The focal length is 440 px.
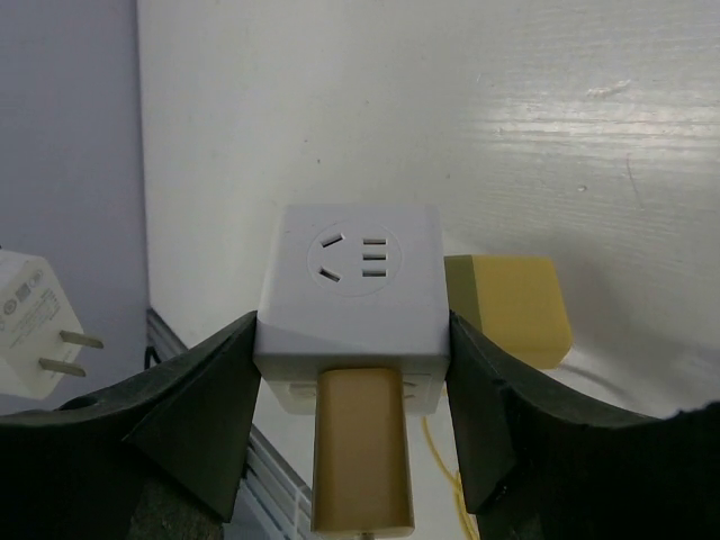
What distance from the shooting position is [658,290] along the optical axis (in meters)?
0.16

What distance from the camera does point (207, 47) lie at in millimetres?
477

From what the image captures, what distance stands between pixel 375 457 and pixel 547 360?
0.259 feet

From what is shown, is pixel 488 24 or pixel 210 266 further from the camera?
pixel 210 266

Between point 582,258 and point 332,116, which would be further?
point 332,116

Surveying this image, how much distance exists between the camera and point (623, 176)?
17.0cm

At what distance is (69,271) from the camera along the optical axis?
0.68 m

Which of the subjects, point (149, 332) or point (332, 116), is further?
point (149, 332)

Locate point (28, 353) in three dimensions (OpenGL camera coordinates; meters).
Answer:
(-0.117, -0.030, -0.150)

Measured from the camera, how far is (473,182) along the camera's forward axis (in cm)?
22.5

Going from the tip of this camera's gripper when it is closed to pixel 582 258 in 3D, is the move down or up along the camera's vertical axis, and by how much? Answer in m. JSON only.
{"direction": "up", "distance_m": 0.022}

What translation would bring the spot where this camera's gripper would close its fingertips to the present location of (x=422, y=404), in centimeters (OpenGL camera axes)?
(2.4, -2.9, -0.4)

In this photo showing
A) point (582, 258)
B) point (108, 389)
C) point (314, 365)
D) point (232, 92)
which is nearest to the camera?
point (108, 389)

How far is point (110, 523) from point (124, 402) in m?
0.02

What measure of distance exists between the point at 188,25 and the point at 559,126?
1.623ft

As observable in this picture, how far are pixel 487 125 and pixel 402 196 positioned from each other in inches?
2.70

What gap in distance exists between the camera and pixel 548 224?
0.641 feet

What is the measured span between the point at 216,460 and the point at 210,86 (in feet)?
1.54

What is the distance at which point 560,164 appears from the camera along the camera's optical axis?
18.8cm

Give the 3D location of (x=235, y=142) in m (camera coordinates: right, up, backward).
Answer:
(-0.134, 0.126, -0.442)

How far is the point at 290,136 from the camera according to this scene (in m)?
0.36

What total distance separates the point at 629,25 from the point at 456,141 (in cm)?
8.8

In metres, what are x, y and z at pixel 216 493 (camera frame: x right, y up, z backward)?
(-0.036, -0.053, -0.104)

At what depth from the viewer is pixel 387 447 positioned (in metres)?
0.12

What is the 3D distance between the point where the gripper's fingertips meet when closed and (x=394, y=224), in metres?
0.04

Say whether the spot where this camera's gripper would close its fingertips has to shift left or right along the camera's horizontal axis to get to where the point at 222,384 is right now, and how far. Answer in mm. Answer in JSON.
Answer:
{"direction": "left", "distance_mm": 30}

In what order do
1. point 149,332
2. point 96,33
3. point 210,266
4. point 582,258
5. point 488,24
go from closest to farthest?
point 582,258, point 488,24, point 210,266, point 96,33, point 149,332
